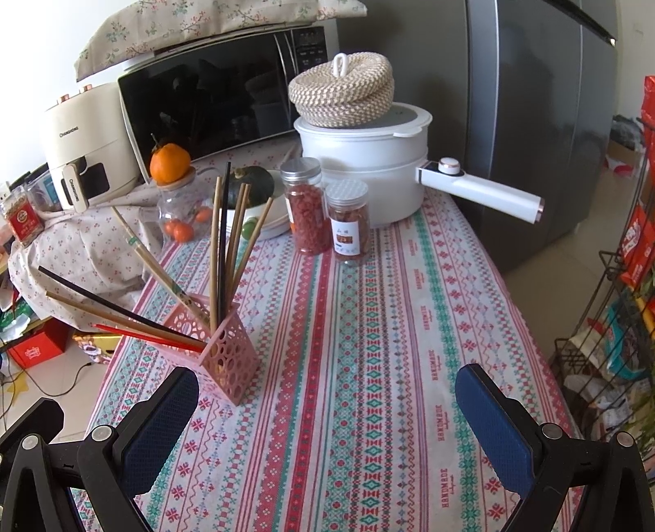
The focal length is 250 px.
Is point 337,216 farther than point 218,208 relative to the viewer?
Yes

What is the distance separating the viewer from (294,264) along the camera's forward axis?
0.469 metres

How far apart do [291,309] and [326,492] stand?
0.242m

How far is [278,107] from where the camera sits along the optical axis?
58.4 centimetres

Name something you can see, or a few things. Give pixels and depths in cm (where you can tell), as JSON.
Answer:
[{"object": "wire rack", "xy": [614, 327]}, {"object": "patterned tablecloth", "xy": [369, 348], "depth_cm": 34.4}, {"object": "white pot", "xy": [369, 176], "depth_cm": 43.5}, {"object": "pink perforated basket", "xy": [224, 356], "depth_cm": 26.9}]

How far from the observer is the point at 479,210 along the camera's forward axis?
0.577 meters

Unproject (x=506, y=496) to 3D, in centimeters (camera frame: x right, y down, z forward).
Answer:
(16.4, 20.4, 18.1)

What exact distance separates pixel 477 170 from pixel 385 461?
555 millimetres

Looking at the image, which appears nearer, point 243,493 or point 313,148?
point 243,493

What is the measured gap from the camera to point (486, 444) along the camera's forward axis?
0.077m

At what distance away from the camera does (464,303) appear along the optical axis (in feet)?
1.226

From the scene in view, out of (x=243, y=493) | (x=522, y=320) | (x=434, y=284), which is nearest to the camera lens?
(x=243, y=493)

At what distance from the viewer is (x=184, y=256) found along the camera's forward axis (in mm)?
515

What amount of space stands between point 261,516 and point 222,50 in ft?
2.390

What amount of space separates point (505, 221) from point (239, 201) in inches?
25.52

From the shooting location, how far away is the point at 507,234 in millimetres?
673

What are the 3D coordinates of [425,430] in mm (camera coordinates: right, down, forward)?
(96, 155, 257)

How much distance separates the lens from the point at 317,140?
42.5cm
